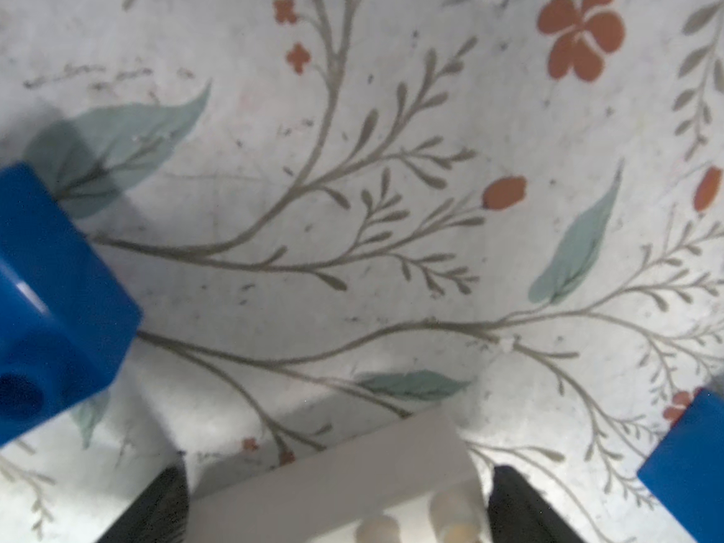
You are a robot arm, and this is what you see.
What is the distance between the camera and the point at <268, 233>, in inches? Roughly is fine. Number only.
3
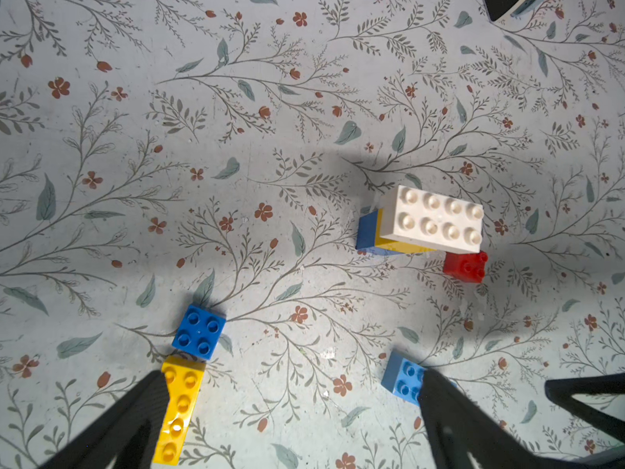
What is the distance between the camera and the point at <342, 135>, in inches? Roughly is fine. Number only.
11
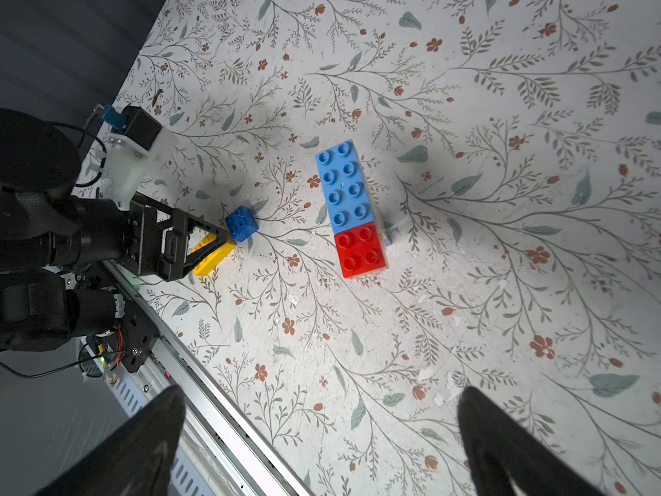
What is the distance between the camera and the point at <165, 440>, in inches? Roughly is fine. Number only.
3
